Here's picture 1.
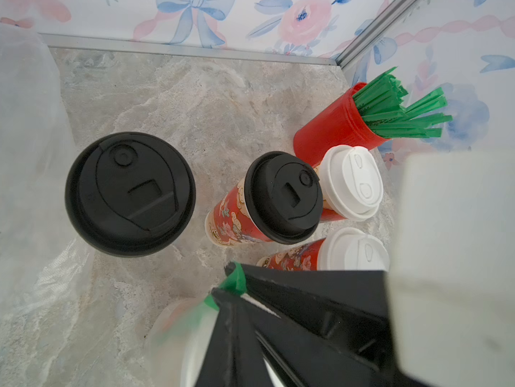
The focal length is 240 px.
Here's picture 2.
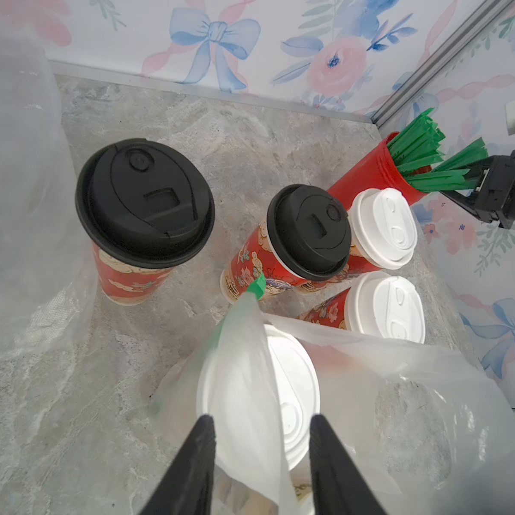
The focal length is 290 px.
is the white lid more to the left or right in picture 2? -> Right
